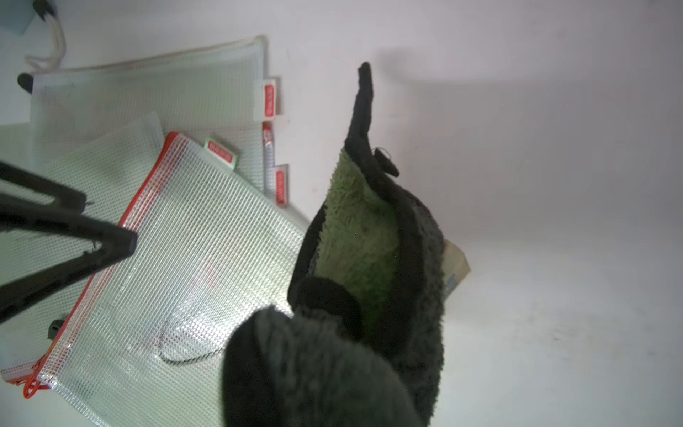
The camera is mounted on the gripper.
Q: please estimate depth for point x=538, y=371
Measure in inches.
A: 6.5 inches
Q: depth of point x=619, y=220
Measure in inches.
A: 6.2 inches
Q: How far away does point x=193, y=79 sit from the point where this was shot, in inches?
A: 7.9 inches
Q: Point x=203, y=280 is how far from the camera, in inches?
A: 7.9 inches
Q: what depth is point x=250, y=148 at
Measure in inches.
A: 7.6 inches
